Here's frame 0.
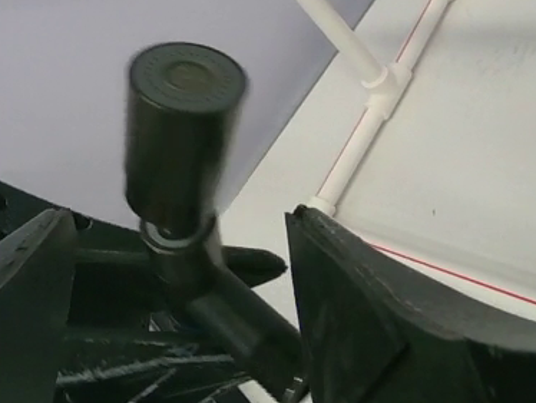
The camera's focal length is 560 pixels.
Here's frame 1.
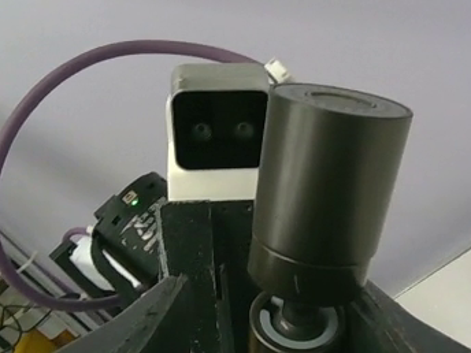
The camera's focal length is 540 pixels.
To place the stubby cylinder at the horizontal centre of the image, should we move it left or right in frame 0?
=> right
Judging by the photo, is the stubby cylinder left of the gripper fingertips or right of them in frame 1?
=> right
